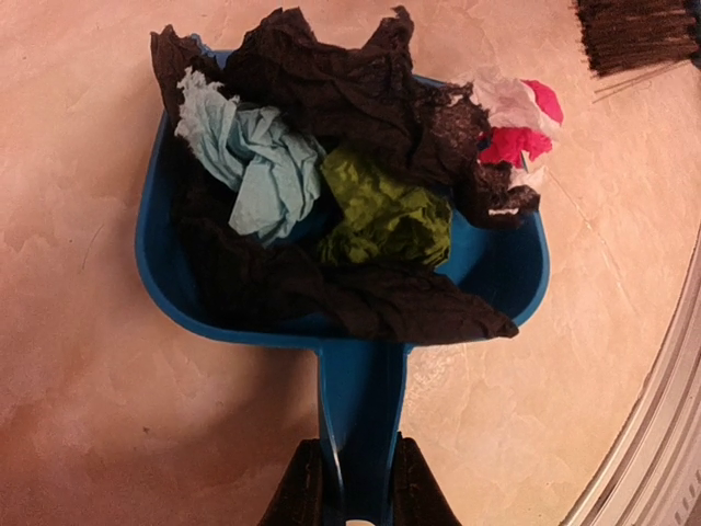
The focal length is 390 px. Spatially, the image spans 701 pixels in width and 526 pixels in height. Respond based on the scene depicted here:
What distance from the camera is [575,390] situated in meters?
0.14

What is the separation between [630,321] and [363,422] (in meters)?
0.16

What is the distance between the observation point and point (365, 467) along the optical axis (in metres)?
0.08

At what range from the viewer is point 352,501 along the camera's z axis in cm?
7.8

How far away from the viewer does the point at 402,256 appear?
90 millimetres

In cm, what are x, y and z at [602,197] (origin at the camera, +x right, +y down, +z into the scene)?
(13.0, -3.4, 16.9)

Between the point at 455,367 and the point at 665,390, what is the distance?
0.15 m

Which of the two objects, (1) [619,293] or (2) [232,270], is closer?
(2) [232,270]

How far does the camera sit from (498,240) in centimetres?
12.0

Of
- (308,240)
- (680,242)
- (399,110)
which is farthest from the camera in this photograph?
(680,242)

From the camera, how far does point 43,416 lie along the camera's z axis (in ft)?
0.30

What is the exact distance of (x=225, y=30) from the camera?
13.3cm

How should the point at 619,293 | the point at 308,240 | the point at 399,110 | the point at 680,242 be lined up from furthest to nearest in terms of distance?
1. the point at 680,242
2. the point at 619,293
3. the point at 308,240
4. the point at 399,110

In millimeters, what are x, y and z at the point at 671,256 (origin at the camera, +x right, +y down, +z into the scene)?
(197, -4, 181)

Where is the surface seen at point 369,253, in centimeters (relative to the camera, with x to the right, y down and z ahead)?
(0.4, -0.2, 9.0)

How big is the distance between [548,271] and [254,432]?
99 millimetres

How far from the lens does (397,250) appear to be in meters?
0.09

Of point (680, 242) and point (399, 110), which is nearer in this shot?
point (399, 110)

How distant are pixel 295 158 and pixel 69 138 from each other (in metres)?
0.10

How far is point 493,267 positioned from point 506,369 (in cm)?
4.5

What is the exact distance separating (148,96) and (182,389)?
0.338 feet

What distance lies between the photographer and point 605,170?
0.572 ft
